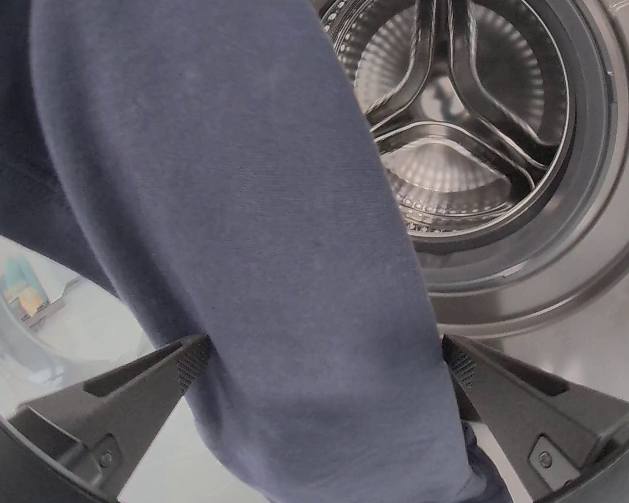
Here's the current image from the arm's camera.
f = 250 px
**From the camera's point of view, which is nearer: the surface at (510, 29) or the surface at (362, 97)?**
The surface at (510, 29).

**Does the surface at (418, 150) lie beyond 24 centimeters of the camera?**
Yep.

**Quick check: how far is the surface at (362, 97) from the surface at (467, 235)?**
~35.5 centimeters.

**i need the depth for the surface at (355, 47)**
~37.8 centimeters.

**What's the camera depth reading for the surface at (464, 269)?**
~21.3 centimeters.

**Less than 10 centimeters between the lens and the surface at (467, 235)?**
Nope.

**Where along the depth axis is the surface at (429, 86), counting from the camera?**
~34.7 centimeters.

